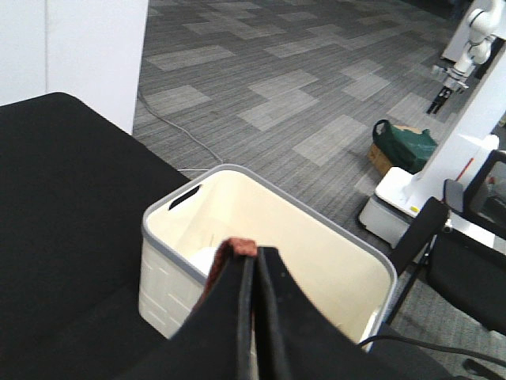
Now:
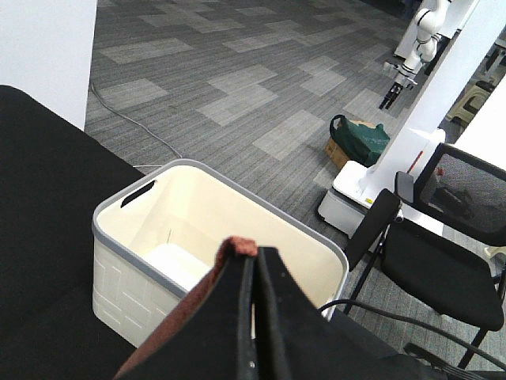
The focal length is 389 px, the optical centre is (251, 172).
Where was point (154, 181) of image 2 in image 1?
[200, 186]
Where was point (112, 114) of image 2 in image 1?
[157, 119]
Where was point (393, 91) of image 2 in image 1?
[442, 95]
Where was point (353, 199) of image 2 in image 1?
[396, 207]
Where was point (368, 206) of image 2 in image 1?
[413, 214]
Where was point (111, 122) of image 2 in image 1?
[156, 127]
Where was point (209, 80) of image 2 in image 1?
[250, 85]
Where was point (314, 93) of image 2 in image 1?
[356, 98]
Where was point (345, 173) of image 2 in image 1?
[389, 180]
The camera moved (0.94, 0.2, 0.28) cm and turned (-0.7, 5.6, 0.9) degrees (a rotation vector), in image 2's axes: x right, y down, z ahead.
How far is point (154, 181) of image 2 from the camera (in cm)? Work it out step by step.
In image 1: (200, 186)
Lens distortion: small
Corrected for the turn = (200, 186) rotated by (0.7, -5.6, -0.9) degrees = (161, 183)
Shift in x = 161 - 154 = 7 px, too small to triangulate
Depth: about 69.0 cm
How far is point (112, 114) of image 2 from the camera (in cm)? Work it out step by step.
In image 1: (157, 119)
Lens distortion: small
Corrected for the turn = (157, 119) rotated by (0.7, -5.6, -0.9) degrees = (115, 114)
Shift in x = 115 - 112 = 3 px, too small to triangulate
Depth: about 252.3 cm
